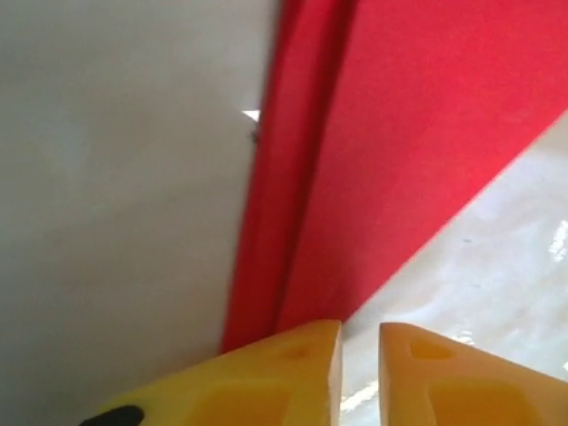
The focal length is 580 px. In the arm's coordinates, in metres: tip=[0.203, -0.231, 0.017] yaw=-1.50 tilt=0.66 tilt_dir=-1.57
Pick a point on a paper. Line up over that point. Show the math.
Paper: at (513, 3)
Where the gripper would land: (347, 334)
Error right in the image ≈ 0.032 m
Error up in the image ≈ 0.051 m
Image right, in the arm's axes = (cos(yaw), sin(yaw)) = (cos(-1.50), sin(-1.50)) = (0.071, -0.997)
Image up, in the arm's axes = (-sin(yaw), cos(yaw)) = (0.997, 0.071)
Move = error right * image right + error up * image up = 0.032 * (0.071, -0.997) + 0.051 * (0.997, 0.071) = (0.053, -0.028) m
Goal = tip + move = (0.203, -0.231) + (0.053, -0.028) = (0.256, -0.259) m
Distance to move = sqrt(0.053^2 + (-0.028)^2) = 0.060 m
Lined up to begin with (within 0.02 m)? 0.060 >= 0.02, so no
